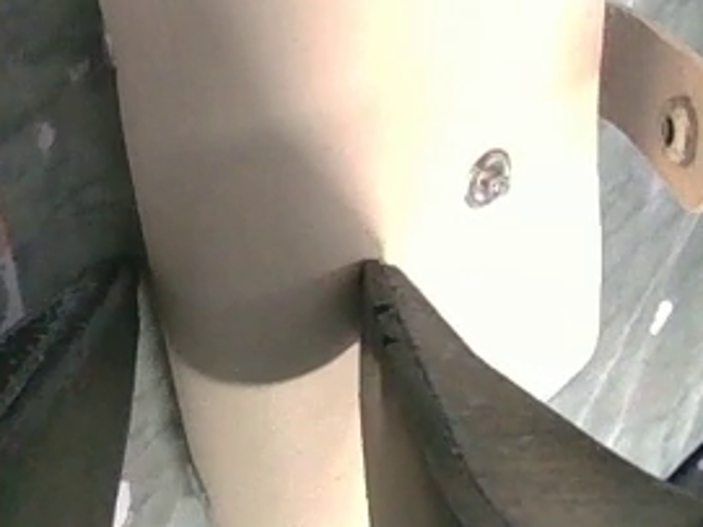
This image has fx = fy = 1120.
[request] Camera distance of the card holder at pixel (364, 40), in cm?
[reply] 12.7 cm
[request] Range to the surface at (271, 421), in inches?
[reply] 6.1 in
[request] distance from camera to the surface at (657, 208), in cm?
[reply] 27.1 cm
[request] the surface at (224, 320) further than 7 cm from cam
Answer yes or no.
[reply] Yes
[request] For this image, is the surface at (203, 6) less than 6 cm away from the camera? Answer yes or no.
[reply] No
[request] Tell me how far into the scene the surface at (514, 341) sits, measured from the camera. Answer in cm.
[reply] 18.0 cm
